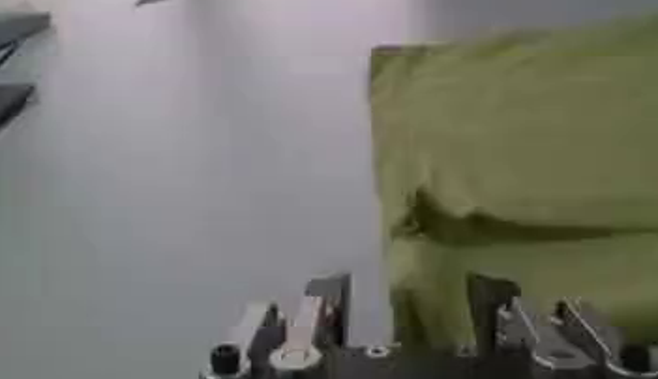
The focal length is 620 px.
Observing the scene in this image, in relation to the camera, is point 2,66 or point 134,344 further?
point 2,66

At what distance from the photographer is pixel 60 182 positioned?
43.7cm

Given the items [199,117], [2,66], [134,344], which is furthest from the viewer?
[2,66]

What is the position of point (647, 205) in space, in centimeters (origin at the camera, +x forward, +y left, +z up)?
(28.6, -15.2, -0.8)

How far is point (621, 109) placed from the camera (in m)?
0.357

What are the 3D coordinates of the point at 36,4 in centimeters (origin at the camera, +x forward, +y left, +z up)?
(87.7, 40.9, 26.0)

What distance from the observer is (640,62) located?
1.306 ft

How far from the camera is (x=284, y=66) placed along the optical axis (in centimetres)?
52.1

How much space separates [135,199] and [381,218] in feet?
0.538

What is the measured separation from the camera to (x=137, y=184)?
1.353 ft

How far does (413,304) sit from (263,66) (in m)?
0.319

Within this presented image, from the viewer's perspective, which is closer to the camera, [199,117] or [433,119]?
[433,119]

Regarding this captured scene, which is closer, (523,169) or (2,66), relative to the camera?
(523,169)

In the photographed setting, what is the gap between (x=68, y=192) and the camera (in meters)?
0.426

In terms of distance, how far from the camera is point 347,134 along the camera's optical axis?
1.339 ft

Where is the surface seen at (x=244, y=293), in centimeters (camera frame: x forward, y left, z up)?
(30.7, 4.0, -4.9)

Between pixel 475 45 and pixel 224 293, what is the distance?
27.7 centimetres

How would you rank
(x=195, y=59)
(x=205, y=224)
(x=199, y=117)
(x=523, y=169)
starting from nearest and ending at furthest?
(x=523, y=169), (x=205, y=224), (x=199, y=117), (x=195, y=59)

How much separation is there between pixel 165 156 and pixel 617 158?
290 mm

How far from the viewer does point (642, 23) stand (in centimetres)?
44.2

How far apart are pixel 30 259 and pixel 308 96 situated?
0.212 meters

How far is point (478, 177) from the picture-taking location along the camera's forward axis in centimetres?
33.1
